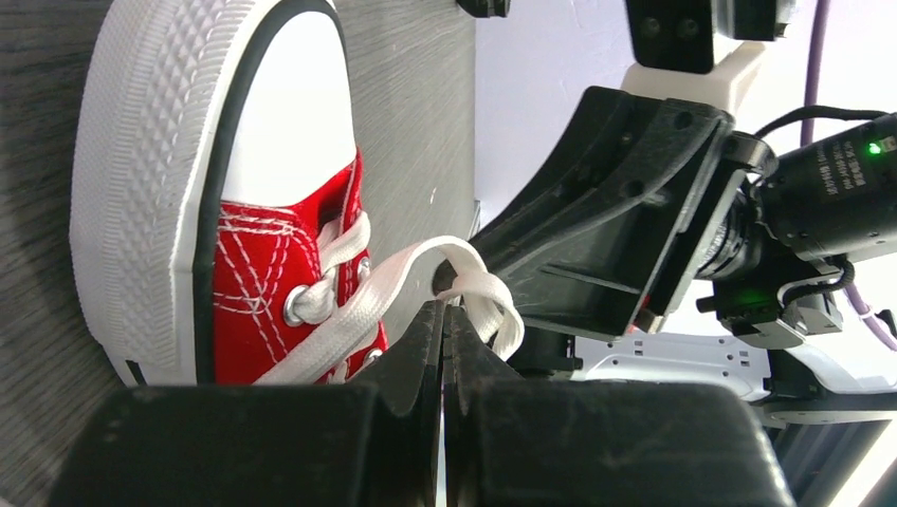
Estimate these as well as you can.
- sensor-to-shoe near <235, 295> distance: 4 in.
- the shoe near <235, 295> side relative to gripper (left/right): Left.
